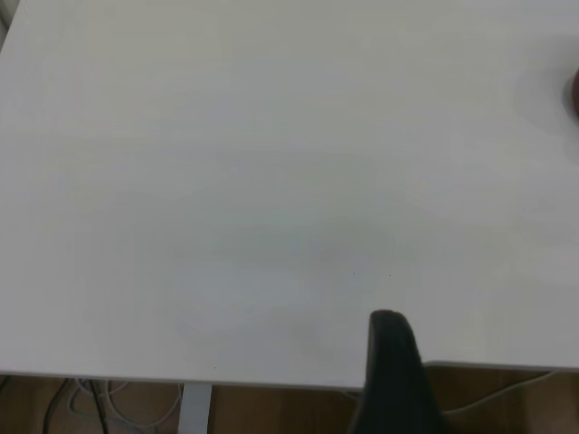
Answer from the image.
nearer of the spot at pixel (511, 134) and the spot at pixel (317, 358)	the spot at pixel (317, 358)
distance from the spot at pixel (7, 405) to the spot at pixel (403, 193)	122.4cm
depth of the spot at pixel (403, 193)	52.2cm
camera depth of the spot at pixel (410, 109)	56.4cm
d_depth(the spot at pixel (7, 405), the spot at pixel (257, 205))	81.6cm
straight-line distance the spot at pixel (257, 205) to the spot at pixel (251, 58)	17.9cm
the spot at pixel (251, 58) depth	59.6cm
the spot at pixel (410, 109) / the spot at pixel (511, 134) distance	10.1cm
